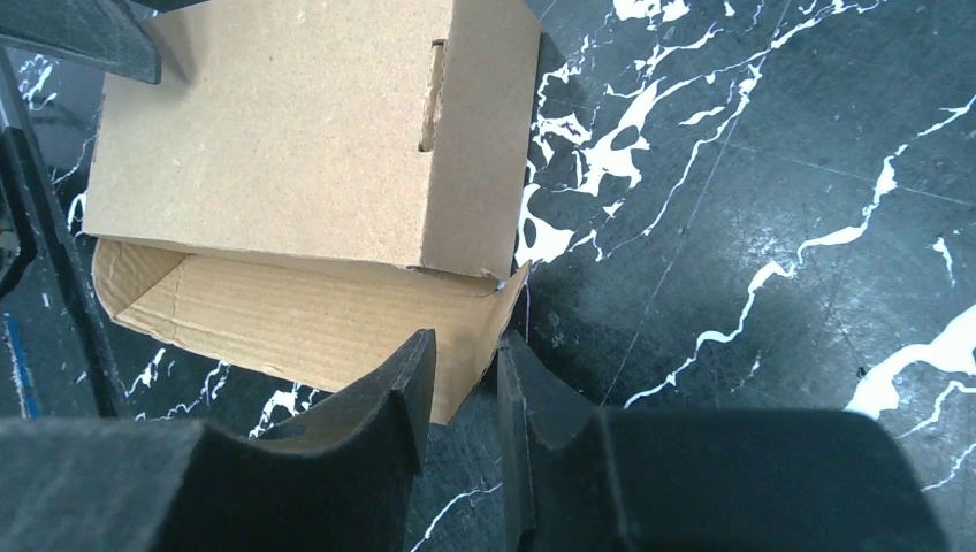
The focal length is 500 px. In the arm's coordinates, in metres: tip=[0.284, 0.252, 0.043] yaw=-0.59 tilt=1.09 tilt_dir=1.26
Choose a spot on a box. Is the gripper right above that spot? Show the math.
Box: at (306, 178)
Where the gripper would land: (481, 340)
Error right in the picture ≈ -0.038 m
Error up in the picture ≈ 0.049 m
Picture right, in the arm's axes = (cos(yaw), sin(yaw)) = (cos(-0.59), sin(-0.59)) = (0.831, -0.556)
Picture up, in the arm's axes = (-sin(yaw), cos(yaw)) = (0.556, 0.831)
Move = error right · picture right + error up · picture up = -0.038 · (0.831, -0.556) + 0.049 · (0.556, 0.831) = (-0.004, 0.062) m
New position = tip + move = (0.284, 0.252) + (-0.004, 0.062) = (0.280, 0.314) m
Length of the move = √((-0.004)² + 0.062²) = 0.062 m
Lined up (within 0.02 m)? 0.062 ≥ 0.02, so no
